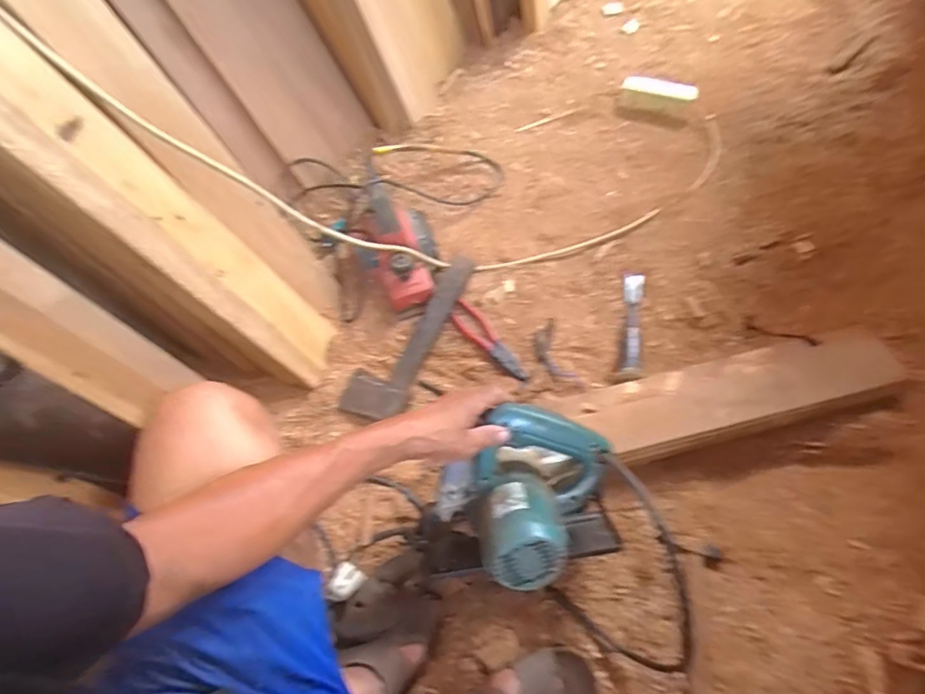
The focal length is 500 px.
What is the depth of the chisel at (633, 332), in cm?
84.2
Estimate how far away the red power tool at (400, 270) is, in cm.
90.0
